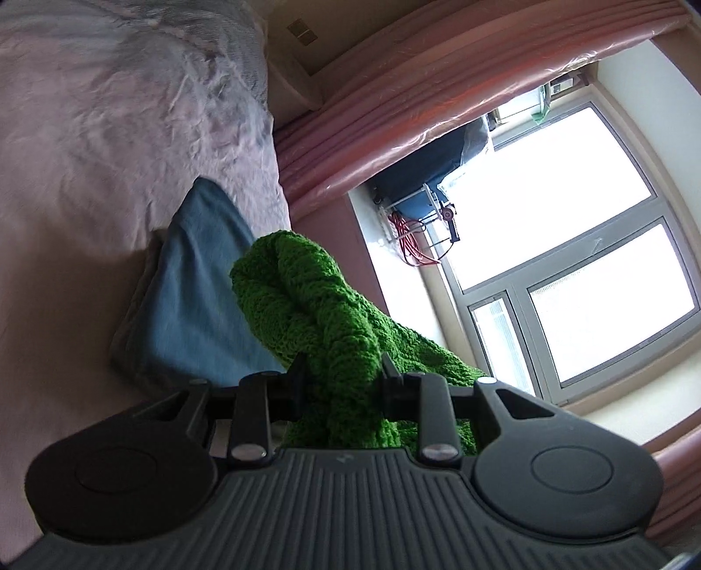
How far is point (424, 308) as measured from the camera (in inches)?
60.96

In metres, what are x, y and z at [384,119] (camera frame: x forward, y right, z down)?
(1.093, 0.147, -0.589)

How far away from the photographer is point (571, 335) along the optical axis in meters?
1.30

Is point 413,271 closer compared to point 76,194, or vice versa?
point 76,194

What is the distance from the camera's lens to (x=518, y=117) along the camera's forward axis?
1536 mm

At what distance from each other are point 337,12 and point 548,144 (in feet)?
4.40

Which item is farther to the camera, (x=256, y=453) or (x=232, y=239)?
(x=232, y=239)

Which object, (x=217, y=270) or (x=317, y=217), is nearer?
(x=217, y=270)

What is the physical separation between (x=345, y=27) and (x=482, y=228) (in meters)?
1.30

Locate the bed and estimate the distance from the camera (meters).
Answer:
[88, 176], 0.307 meters

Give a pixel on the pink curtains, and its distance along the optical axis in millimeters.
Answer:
(394, 110), 1071 millimeters

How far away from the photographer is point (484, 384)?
0.292 feet

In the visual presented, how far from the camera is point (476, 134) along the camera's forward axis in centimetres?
126.4

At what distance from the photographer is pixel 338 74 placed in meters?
1.29

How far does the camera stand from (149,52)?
0.46 m

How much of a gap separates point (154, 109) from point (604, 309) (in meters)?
1.81

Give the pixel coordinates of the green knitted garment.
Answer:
(316, 316)

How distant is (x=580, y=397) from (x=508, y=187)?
1.16 metres

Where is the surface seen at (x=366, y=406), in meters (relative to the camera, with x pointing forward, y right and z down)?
(0.108, 0.008, 0.043)

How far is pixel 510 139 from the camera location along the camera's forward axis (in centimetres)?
160.4
